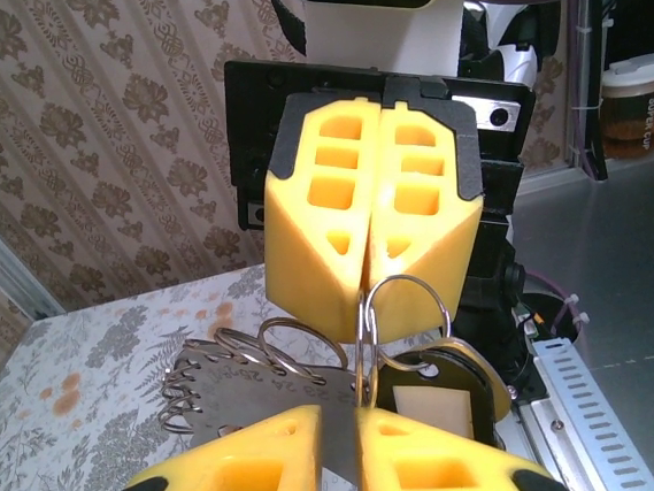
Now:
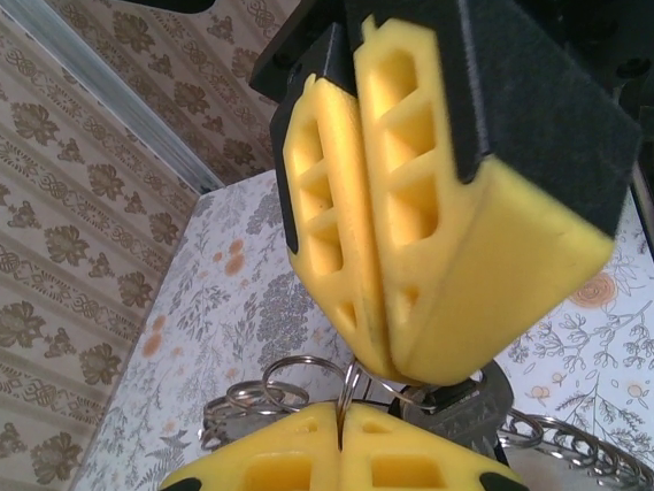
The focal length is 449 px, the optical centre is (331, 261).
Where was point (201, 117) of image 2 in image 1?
[49, 240]
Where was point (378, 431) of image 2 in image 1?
on the gripper
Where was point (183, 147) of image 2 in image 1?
[21, 269]
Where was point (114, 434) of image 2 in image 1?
out of view
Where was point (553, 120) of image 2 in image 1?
moved
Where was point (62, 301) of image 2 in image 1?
out of view
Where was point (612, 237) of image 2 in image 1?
moved
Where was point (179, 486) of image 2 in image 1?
on the gripper
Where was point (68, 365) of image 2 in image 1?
out of view
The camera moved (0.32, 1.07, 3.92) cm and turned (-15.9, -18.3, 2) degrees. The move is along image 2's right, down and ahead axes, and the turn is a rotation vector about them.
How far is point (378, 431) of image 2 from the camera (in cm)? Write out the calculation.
Match in image 1: it moves with the camera, so can't triangulate
Depth ≈ 7.8 cm
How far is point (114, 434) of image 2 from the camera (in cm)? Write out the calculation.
Match in image 1: out of view, so can't triangulate
Depth ≈ 62.7 cm
